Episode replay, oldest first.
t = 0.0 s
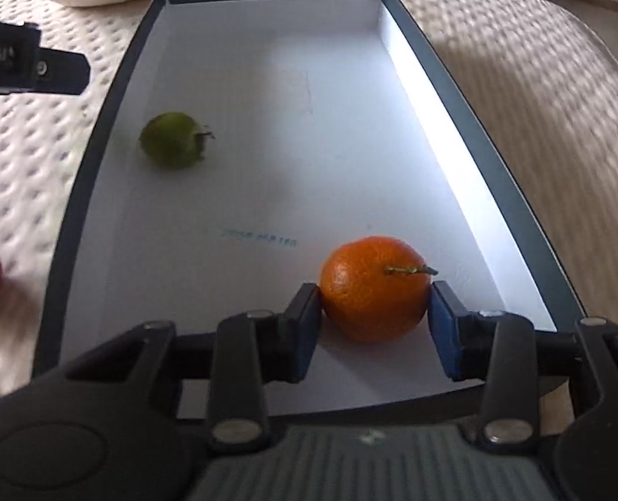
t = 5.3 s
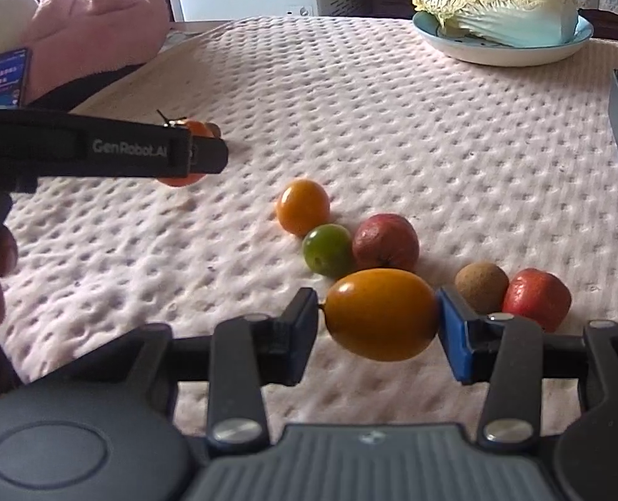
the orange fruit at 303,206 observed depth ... 26.2 centimeters.
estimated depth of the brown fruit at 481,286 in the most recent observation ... 19.9 centimeters.
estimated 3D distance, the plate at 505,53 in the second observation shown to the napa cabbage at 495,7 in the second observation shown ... 6.9 centimeters.
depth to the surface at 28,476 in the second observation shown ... 4.7 centimeters.
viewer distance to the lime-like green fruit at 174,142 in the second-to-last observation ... 21.4 centimeters.
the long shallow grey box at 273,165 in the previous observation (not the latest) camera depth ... 23.0 centimeters.
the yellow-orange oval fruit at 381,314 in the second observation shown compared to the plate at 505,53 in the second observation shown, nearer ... The yellow-orange oval fruit.
